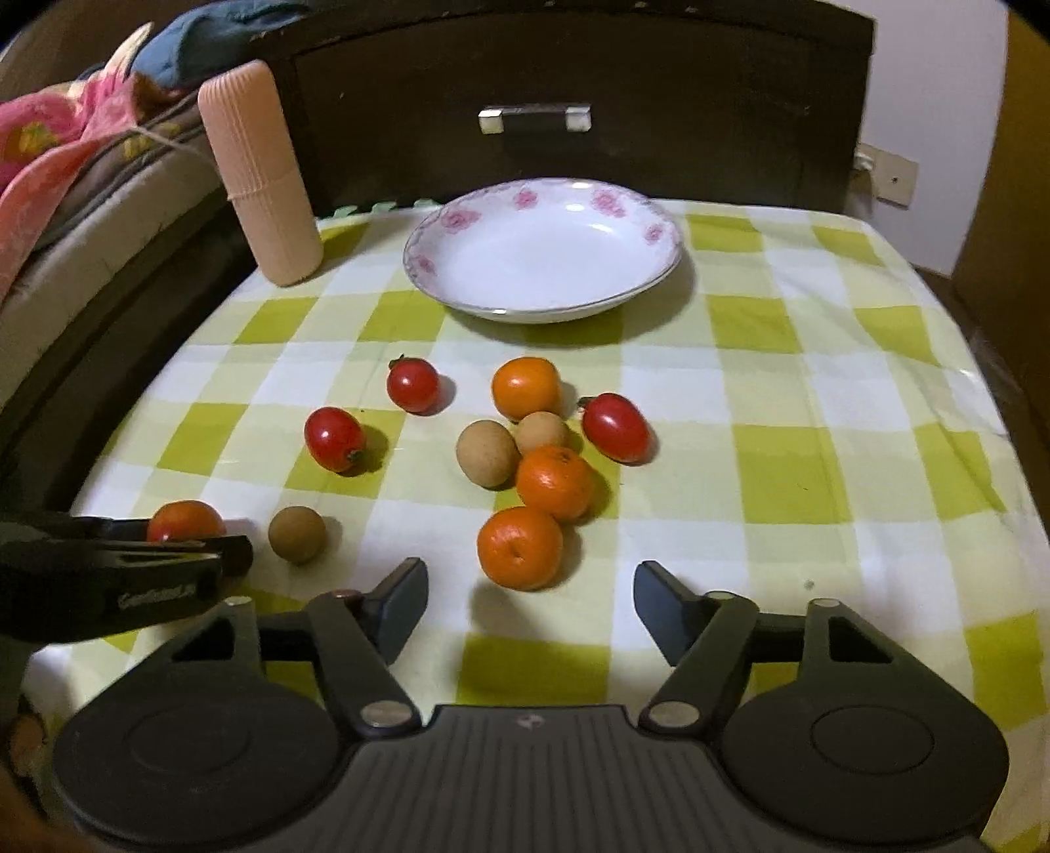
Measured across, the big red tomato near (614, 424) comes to 0.028m.
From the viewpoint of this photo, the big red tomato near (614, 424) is 0.217m away.
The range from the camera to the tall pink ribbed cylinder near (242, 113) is 0.230m.
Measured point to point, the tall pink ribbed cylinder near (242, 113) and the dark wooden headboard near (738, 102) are 0.372m apart.
